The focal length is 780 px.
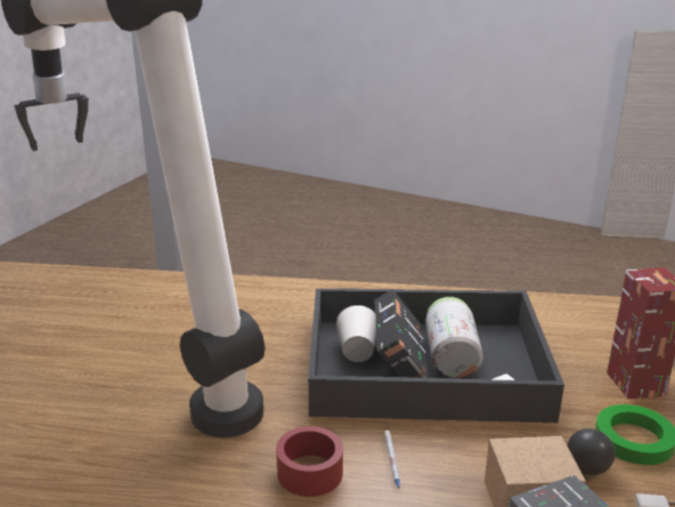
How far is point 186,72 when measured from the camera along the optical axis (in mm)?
1068

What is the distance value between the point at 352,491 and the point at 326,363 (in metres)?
0.321

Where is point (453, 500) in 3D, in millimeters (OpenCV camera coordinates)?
(163, 350, 1120)

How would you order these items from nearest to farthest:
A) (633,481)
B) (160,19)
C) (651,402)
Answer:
(160,19), (633,481), (651,402)

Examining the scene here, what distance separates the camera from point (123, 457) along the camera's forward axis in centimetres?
118.7

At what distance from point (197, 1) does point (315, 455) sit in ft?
2.245

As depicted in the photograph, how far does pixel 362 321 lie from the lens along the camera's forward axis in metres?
1.409

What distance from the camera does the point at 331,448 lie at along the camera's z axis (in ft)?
3.837

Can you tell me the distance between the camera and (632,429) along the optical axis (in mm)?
1267

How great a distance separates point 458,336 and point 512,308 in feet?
0.733

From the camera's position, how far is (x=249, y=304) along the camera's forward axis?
5.282 ft

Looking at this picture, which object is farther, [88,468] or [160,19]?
[88,468]

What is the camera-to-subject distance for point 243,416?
48.29 inches

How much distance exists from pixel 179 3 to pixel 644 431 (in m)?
0.953

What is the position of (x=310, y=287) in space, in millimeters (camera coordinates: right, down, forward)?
(-58, 72, 1677)

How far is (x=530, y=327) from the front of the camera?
1.432 m
